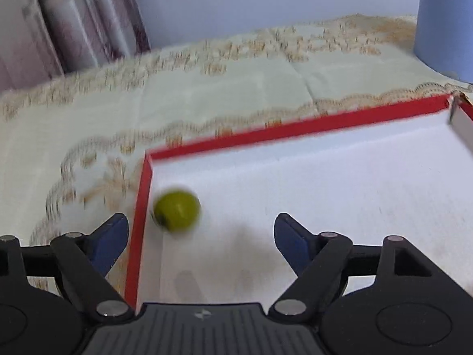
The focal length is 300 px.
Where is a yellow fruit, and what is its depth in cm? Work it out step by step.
Position in the image: (176, 212)
Opposite edges: (153, 211), (199, 211)
Apparent size = 199 - 153 = 46 px
Real size ≈ 3.4 cm
Depth = focal length × real size / apparent size = 300 × 3.4 / 46 = 22.2 cm
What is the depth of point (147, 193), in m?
0.239
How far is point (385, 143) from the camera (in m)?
0.248
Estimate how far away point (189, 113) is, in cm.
35.7
